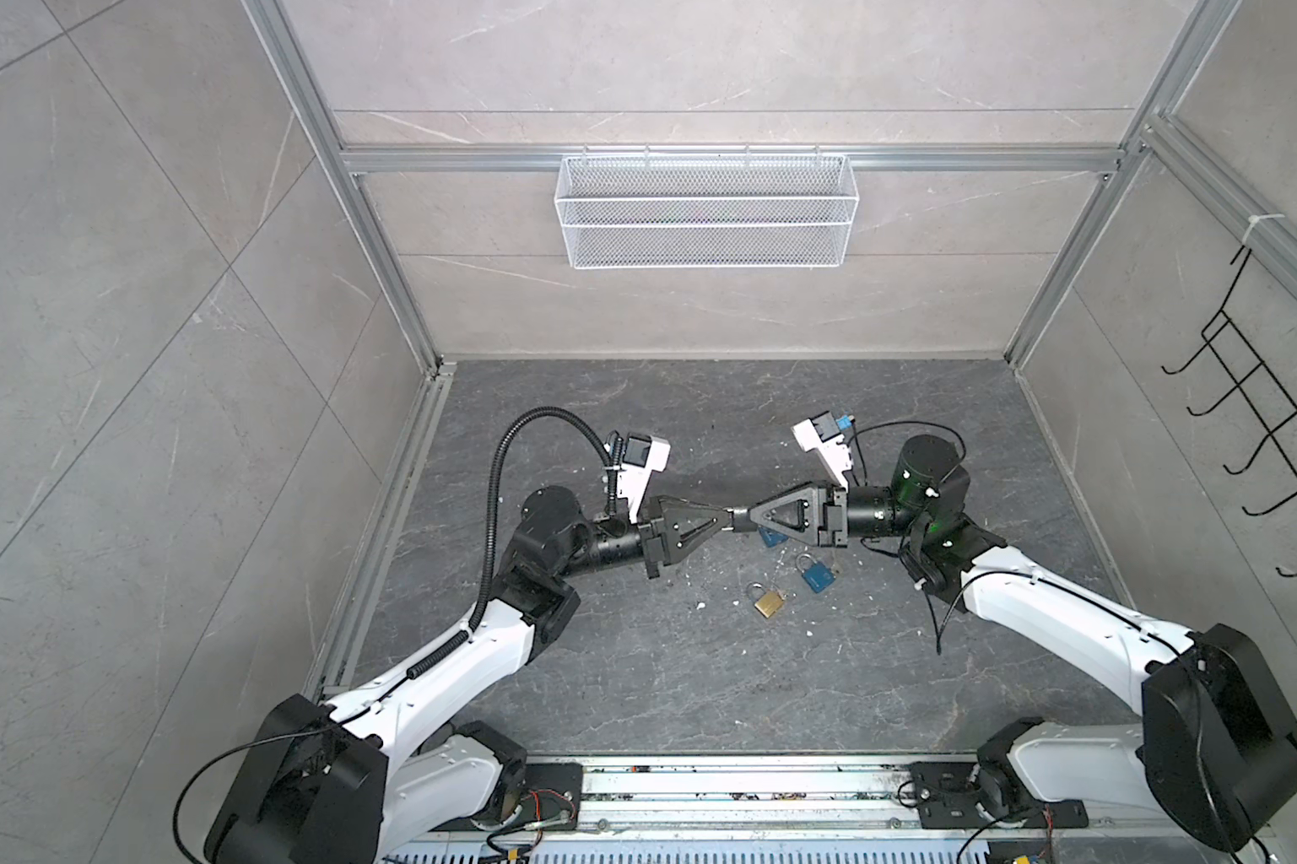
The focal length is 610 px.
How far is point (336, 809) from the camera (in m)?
0.400
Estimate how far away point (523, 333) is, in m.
1.235
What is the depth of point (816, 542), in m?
0.662
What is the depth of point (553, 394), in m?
1.175
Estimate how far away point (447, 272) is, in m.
1.108
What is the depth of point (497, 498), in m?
0.596
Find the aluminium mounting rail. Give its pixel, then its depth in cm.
(632, 797), 76.4 cm
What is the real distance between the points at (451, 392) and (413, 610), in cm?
43.5
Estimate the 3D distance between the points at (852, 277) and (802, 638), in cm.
63.5
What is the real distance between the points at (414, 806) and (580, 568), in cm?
24.3
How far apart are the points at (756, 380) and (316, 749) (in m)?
0.901
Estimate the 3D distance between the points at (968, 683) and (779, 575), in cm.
29.1
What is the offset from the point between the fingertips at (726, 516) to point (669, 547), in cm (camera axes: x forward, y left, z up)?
-2.9, 6.4, -2.8
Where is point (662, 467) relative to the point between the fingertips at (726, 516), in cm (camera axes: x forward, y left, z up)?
-4.0, 7.1, 6.0
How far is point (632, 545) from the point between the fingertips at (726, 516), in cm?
11.3
